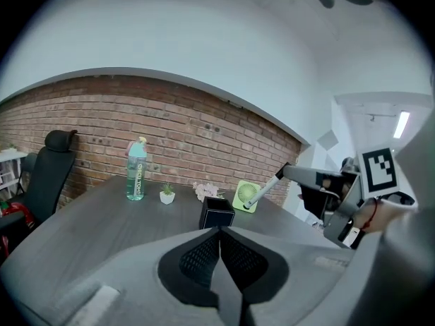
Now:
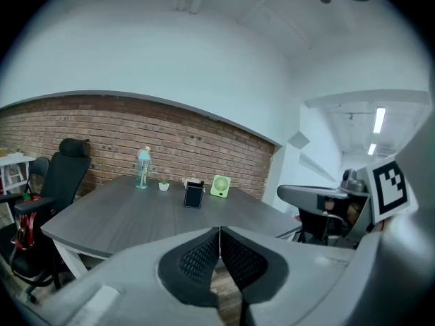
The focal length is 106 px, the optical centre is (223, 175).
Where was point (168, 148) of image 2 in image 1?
[175, 141]
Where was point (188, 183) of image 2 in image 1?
[207, 200]
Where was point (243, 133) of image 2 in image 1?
[270, 125]
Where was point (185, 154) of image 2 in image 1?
[197, 150]
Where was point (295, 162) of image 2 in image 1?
[321, 165]
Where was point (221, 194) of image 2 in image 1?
[246, 207]
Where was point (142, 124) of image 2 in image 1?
[141, 109]
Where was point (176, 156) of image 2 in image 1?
[186, 152]
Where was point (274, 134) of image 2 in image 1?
[303, 130]
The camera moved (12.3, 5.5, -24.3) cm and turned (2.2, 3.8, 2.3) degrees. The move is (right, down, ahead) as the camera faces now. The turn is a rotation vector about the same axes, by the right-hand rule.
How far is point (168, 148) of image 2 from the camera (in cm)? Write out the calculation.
Same point in image 1: (175, 141)
Lens distortion: small
Without the rotation = (175, 141) rotated by (-2.2, -3.8, -2.3) degrees = (166, 147)
Disparity in x = 166 − 168 = -2 px, too small to triangulate
Depth ≈ 89.6 cm
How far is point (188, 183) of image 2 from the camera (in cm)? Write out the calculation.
Same point in image 1: (207, 200)
Lens distortion: small
Without the rotation = (207, 200) rotated by (-2.2, -3.8, -2.3) degrees = (201, 205)
Disparity in y = 205 − 183 = 22 px
Pixels from centre = 205 − 175 = 30 px
Depth = (focal length × move down − pixels from centre × move ahead) / disparity = (106 × 5.5 − 30 × (-24.3)) / 22 = (583 − (-729)) / 22 = 1312 / 22 = 59.6 cm
